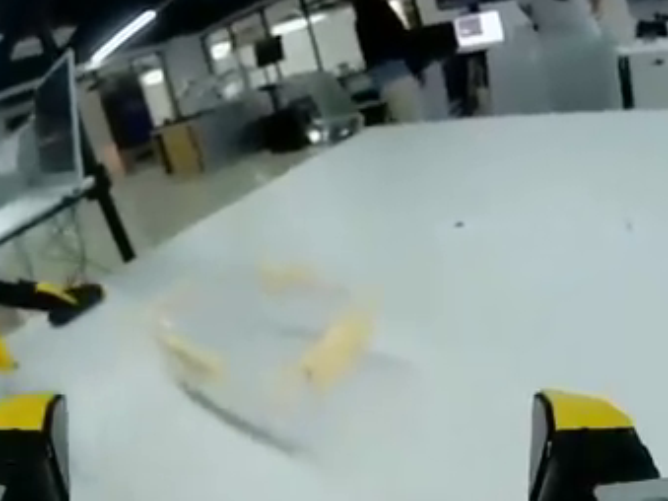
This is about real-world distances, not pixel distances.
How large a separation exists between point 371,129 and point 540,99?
69.9 centimetres

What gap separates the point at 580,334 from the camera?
0.928 ft

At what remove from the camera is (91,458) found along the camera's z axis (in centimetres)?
27.0

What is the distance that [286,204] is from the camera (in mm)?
746

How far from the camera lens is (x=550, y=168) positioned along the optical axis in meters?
0.589

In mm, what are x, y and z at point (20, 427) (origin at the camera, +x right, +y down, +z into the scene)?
(-71, 45, 71)

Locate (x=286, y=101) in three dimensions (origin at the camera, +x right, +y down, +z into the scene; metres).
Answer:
(-0.548, -1.760, 4.715)

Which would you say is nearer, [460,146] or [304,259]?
[304,259]

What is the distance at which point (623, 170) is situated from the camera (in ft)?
1.663

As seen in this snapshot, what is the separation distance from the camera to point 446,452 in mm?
233

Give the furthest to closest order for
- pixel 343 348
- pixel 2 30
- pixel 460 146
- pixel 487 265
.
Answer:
pixel 2 30, pixel 460 146, pixel 487 265, pixel 343 348

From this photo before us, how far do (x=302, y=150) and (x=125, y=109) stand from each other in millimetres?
2346

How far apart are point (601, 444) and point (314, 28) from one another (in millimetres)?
5390

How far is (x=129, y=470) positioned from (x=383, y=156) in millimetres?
768

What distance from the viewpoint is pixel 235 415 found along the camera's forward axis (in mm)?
305

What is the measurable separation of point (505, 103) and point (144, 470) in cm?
157.2

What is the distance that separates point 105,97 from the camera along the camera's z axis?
434.9 cm

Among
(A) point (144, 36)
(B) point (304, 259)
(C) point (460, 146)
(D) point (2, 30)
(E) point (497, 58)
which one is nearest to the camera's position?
(B) point (304, 259)

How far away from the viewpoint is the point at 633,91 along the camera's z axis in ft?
6.034

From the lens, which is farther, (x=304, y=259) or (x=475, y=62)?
(x=475, y=62)

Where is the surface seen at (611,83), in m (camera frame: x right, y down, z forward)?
(1.003, -0.546, 1.155)

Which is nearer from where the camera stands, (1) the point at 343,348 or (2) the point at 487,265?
(1) the point at 343,348

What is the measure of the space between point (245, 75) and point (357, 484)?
16.802ft
